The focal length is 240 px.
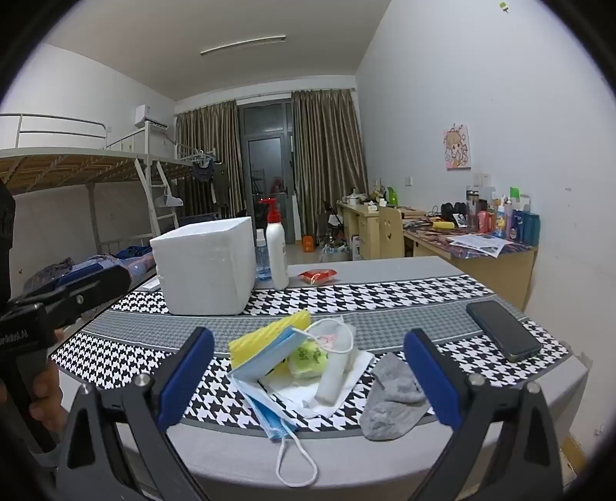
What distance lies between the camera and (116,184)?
85.21 inches

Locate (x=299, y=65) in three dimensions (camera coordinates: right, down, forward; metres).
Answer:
(-0.149, -3.208, 2.859)

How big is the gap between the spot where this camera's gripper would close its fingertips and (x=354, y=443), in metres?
0.140

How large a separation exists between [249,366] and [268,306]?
225 mm

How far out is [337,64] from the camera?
283.5 cm

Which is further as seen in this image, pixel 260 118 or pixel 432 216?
pixel 260 118

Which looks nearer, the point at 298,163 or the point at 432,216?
the point at 432,216

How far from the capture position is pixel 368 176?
11.922 ft

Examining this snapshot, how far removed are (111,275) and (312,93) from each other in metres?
4.325

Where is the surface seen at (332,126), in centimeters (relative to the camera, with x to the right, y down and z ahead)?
(39.6, -227.2, 349.0)

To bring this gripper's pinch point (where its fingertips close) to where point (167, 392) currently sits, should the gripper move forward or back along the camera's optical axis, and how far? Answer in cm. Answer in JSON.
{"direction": "back", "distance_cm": 6.9}

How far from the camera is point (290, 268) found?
2.137 ft

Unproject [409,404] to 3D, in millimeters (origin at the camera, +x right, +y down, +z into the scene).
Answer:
(100, 141, 188)

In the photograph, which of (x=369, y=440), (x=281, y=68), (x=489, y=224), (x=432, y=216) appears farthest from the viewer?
(x=281, y=68)

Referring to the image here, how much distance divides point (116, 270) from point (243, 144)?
4277 mm

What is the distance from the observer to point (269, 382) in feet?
0.826

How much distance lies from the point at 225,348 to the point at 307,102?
4.155 m

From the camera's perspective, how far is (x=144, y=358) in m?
0.283

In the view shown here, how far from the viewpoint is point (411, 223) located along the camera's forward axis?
1195mm

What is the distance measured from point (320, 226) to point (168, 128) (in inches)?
130.53

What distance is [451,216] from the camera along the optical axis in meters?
1.187

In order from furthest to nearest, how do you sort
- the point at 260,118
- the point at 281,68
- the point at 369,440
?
1. the point at 260,118
2. the point at 281,68
3. the point at 369,440

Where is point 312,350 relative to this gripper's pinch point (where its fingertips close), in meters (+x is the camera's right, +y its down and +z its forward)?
(0.004, 0.068, 0.138)

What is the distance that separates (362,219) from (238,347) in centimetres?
198.2

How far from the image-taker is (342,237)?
3.133 meters

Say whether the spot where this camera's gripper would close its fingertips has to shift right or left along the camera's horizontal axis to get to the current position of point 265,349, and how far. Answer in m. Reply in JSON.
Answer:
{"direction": "left", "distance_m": 0.045}

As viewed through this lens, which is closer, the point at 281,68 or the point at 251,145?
the point at 281,68
